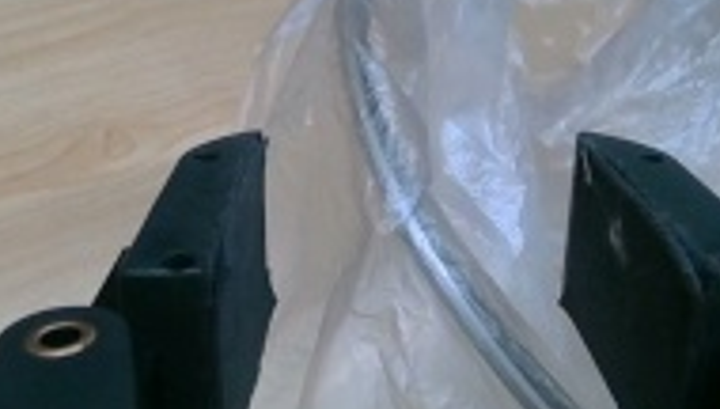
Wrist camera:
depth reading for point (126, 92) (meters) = 0.30
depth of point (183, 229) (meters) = 0.08
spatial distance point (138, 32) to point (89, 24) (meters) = 0.02
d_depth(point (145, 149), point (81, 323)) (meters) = 0.22
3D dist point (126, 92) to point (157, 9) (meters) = 0.05
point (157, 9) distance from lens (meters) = 0.34
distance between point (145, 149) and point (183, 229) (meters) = 0.22
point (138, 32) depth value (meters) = 0.33
